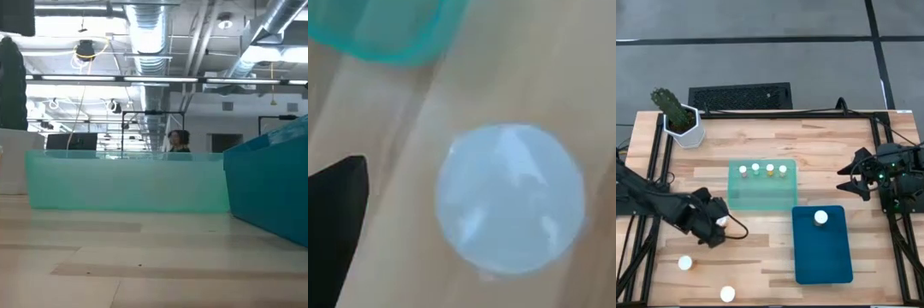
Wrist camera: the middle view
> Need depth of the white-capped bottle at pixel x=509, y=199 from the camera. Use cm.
The depth is 13.4cm.
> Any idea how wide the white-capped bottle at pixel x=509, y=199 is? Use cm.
Roughly 4.5cm.
